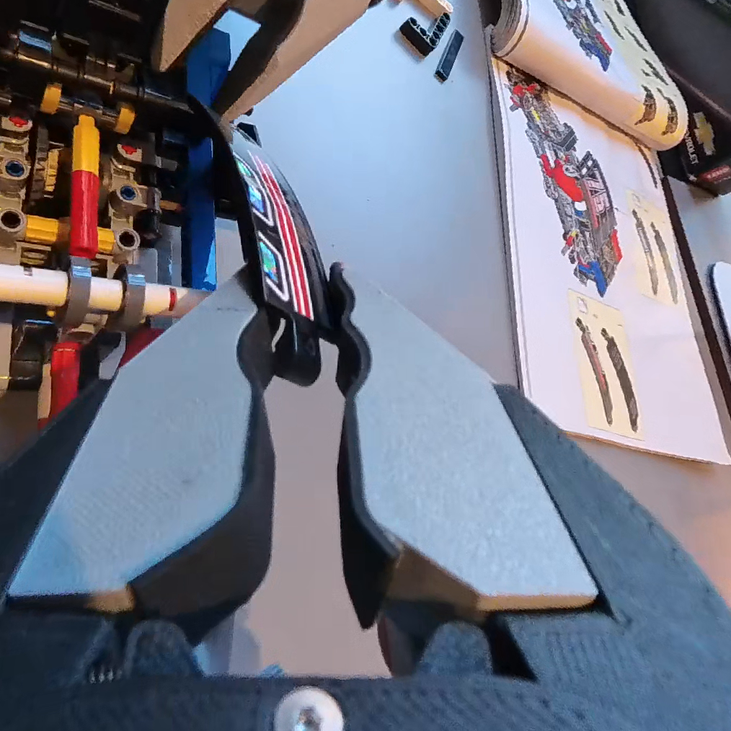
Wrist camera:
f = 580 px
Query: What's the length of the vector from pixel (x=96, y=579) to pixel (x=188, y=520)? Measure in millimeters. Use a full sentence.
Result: The direct distance between pixel (x=96, y=579) and pixel (x=188, y=520) works out to 12 mm.
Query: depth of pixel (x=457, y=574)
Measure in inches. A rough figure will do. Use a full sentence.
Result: Measured from the camera, pixel (x=457, y=574) is 3 in away.
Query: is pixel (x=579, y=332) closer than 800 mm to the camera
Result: Yes
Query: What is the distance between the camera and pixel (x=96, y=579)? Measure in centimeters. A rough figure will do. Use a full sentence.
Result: Measured from the camera, pixel (x=96, y=579) is 6 cm away.
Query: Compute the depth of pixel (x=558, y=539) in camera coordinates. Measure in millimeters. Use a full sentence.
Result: Looking through the camera, pixel (x=558, y=539) is about 75 mm away.
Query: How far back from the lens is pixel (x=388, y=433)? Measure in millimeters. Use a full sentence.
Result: In this image, the depth of pixel (x=388, y=433) is roughly 87 mm.
